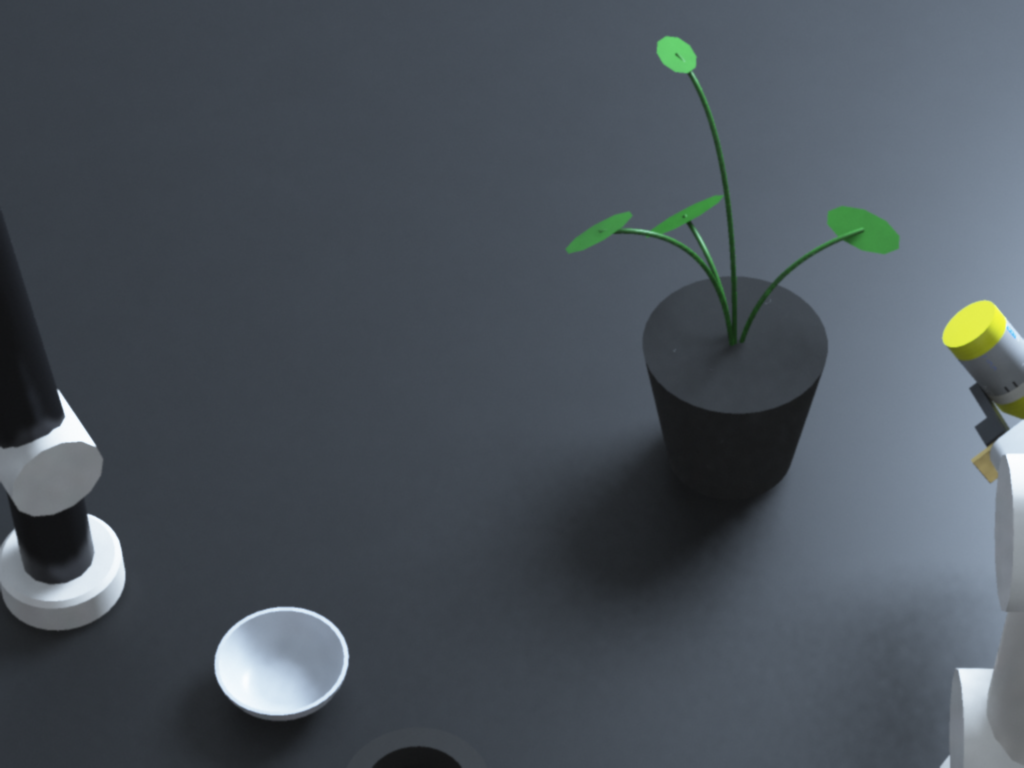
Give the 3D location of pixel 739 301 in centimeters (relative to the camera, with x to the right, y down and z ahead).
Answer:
(17.6, -6.4, 243.4)

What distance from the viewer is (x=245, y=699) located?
92.09 inches

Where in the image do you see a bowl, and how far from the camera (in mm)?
(281, 663), 2366 mm

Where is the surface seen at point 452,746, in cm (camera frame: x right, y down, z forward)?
(-4.3, 26.4, 228.9)

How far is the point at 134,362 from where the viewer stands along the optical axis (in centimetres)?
257.7

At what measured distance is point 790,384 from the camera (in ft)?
7.795

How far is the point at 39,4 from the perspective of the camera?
9.421ft

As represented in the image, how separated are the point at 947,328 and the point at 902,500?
0.191 metres

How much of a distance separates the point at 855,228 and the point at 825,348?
3.79 inches

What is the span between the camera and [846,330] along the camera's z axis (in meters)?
2.584

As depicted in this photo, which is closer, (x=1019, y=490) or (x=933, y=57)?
(x=1019, y=490)

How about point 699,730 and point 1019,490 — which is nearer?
point 1019,490

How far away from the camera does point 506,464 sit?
249.6 centimetres

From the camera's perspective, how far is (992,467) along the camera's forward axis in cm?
226.3

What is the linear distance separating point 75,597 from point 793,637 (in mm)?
543

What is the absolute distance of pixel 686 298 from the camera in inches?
95.95

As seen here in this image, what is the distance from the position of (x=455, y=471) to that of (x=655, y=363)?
0.663 ft

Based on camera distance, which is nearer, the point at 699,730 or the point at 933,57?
the point at 699,730
